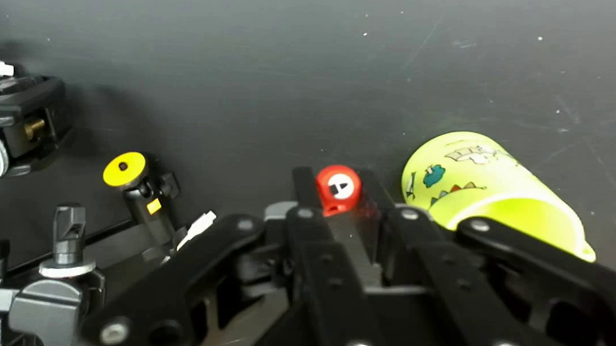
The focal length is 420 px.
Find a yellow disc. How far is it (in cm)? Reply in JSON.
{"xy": [125, 167], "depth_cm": 31.8}
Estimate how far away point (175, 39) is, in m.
0.313
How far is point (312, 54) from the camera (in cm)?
31.0
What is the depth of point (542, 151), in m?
0.328
